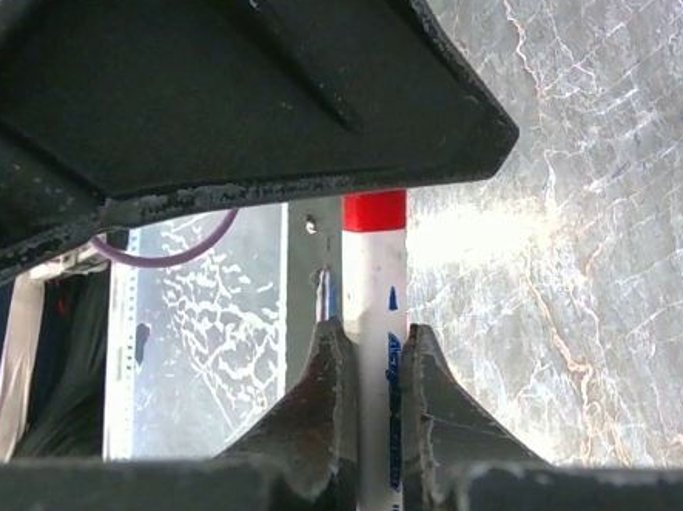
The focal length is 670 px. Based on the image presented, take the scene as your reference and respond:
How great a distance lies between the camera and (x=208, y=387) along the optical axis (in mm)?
543

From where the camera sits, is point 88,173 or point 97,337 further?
point 97,337

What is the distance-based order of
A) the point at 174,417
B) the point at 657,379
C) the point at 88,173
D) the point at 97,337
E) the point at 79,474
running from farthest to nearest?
the point at 97,337, the point at 174,417, the point at 657,379, the point at 88,173, the point at 79,474

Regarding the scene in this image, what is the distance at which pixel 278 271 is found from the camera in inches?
17.77

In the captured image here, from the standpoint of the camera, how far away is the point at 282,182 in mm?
105

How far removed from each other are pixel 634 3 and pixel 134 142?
0.689 feet

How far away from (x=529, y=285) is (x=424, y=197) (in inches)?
3.25

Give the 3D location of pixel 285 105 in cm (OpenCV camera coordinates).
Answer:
(-0.8, -2.3, 10.5)

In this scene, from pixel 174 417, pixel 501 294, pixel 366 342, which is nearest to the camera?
pixel 366 342

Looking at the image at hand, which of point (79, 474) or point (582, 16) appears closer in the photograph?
point (79, 474)

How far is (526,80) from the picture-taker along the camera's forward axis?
0.277 m

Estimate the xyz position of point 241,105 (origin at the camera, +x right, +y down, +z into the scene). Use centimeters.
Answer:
(-1.5, -2.2, 10.1)

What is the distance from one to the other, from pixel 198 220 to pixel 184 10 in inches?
19.90

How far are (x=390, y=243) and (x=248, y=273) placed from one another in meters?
0.372

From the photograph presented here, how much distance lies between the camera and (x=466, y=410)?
94 mm

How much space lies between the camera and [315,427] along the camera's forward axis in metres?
0.088

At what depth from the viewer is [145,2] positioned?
0.091m

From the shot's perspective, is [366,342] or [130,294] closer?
[366,342]

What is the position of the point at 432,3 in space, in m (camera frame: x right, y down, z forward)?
(0.047, -0.128, 0.336)

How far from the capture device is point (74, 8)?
0.283 ft

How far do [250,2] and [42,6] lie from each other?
0.027 meters

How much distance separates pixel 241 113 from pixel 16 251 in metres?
0.036

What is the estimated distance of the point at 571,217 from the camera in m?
0.252
